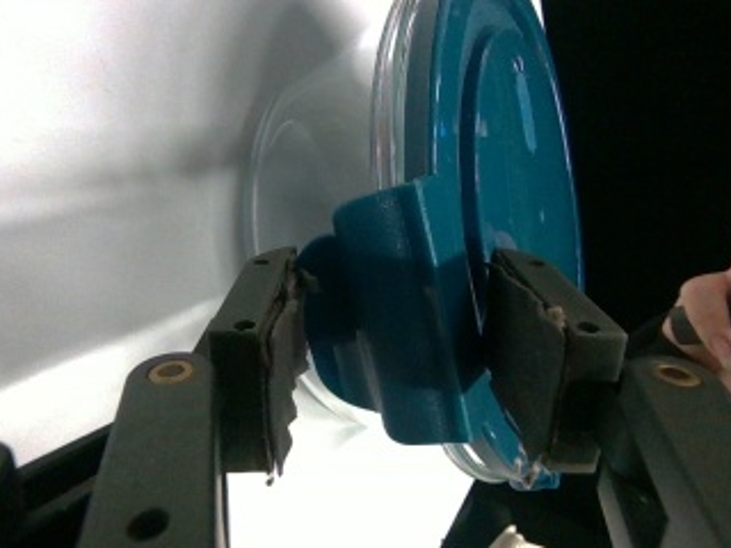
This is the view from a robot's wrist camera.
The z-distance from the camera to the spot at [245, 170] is 142 mm.
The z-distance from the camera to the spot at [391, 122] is 87 mm.
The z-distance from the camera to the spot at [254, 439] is 74 mm.
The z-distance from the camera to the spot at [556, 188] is 178 mm.
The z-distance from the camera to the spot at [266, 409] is 73 mm.
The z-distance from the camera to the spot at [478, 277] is 98 mm.
